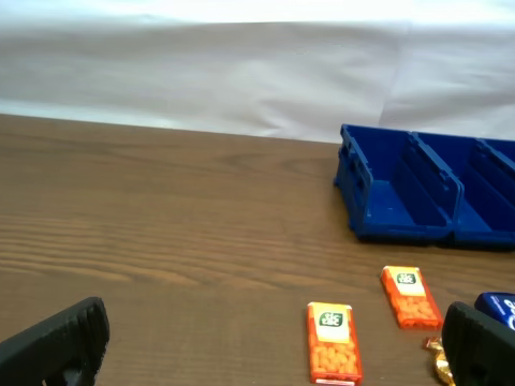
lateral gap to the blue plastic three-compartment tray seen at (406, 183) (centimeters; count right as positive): 15.9
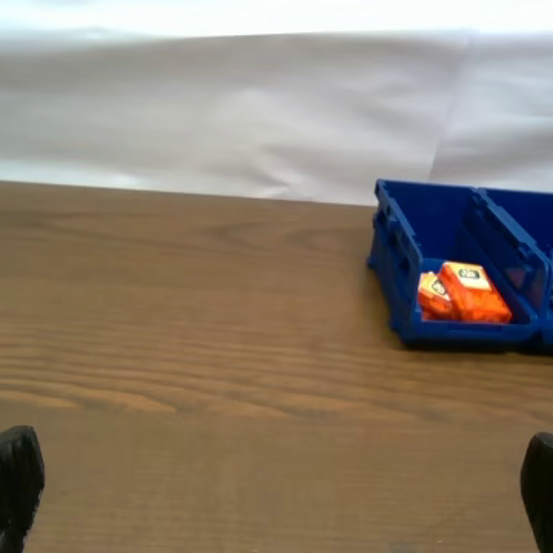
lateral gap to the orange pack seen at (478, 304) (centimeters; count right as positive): 14.0
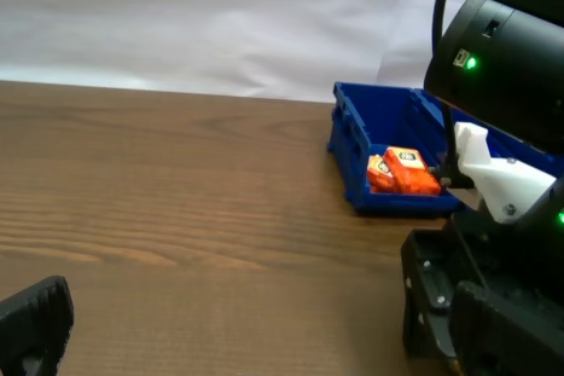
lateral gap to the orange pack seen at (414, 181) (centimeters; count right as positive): 13.9
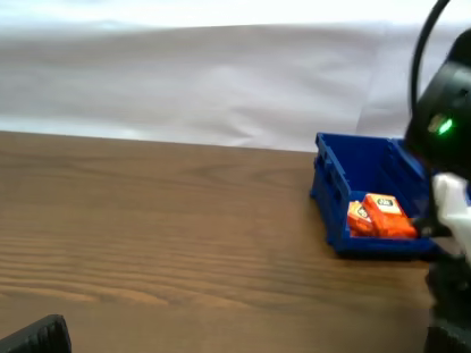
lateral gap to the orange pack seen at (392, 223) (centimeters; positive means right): 14.0
